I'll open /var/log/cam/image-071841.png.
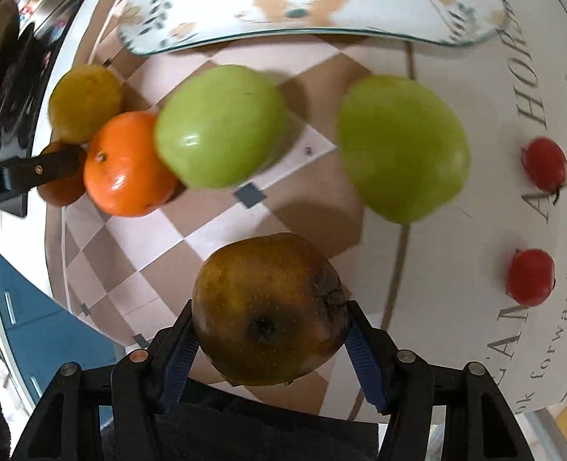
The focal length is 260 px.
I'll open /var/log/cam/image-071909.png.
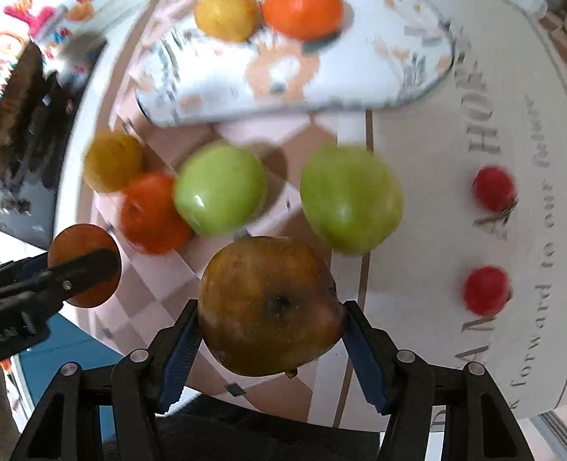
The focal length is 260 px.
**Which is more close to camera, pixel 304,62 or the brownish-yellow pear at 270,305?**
the brownish-yellow pear at 270,305

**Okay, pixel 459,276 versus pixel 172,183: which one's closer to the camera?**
pixel 459,276

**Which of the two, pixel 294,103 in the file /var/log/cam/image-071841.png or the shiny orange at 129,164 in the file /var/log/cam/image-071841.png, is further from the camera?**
pixel 294,103 in the file /var/log/cam/image-071841.png

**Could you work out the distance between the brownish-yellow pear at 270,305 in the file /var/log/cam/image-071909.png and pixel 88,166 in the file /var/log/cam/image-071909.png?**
20.1 centimeters

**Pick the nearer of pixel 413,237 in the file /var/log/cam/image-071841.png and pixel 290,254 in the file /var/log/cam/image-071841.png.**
pixel 290,254 in the file /var/log/cam/image-071841.png

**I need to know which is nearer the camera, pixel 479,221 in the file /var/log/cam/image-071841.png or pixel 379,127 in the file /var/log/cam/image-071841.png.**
pixel 379,127 in the file /var/log/cam/image-071841.png

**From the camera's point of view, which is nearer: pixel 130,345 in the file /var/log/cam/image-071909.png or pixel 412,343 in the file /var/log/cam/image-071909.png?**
pixel 412,343 in the file /var/log/cam/image-071909.png

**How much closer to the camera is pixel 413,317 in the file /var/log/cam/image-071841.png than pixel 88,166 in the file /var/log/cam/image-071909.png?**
4.9 centimeters

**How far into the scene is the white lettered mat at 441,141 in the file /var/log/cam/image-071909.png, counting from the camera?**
14.6 centimeters

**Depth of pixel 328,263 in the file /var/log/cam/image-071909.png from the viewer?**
16.4 centimeters

